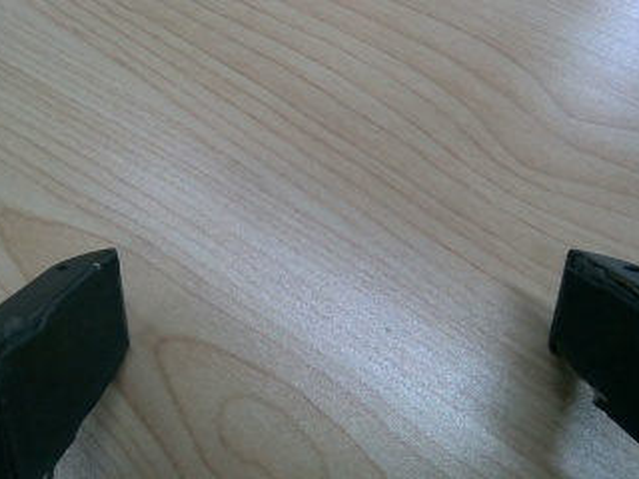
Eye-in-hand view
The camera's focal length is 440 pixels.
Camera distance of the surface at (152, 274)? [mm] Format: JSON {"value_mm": 101}
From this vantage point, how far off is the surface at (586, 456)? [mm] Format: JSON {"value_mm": 89}
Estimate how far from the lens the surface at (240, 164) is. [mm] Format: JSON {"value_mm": 116}
